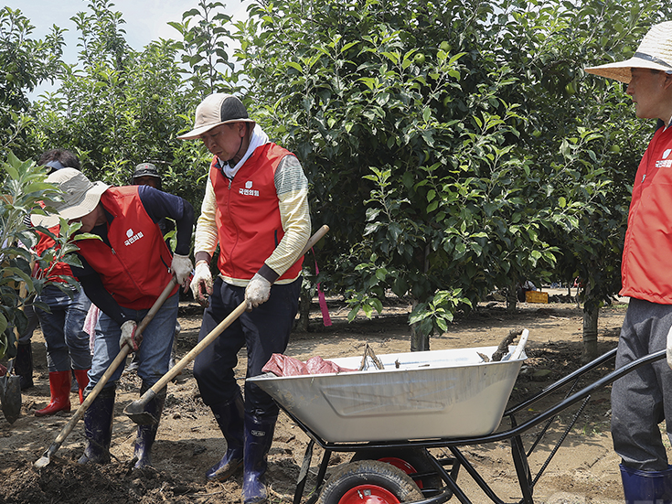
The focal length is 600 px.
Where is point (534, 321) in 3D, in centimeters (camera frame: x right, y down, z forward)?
(407, 143, 1253)

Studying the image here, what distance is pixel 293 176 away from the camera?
10.1 feet

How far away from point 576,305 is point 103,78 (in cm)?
1354

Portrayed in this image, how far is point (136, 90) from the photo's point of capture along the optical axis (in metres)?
6.91

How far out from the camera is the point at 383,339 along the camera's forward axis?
9.66m

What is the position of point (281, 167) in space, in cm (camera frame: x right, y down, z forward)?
(-28, -43, 307)

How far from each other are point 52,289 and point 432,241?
2.97 meters

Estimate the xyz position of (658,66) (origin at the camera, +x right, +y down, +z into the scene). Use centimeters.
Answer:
(126, -72, 240)

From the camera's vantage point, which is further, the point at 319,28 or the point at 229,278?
the point at 319,28

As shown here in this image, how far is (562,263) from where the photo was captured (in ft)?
18.5

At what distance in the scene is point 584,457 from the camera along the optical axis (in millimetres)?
3949

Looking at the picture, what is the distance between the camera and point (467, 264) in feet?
13.9

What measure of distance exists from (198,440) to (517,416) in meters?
2.55

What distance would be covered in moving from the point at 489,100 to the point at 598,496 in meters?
2.52

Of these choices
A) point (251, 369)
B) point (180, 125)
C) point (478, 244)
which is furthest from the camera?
point (180, 125)

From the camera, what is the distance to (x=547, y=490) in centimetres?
344

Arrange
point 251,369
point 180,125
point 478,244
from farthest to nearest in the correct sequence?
point 180,125
point 478,244
point 251,369

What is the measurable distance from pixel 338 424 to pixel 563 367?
481 centimetres

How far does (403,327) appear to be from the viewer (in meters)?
11.2

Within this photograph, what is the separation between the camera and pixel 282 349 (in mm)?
3122

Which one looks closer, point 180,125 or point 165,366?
point 165,366

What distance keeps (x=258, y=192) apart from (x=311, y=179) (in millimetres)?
1231

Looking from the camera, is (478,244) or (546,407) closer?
(478,244)
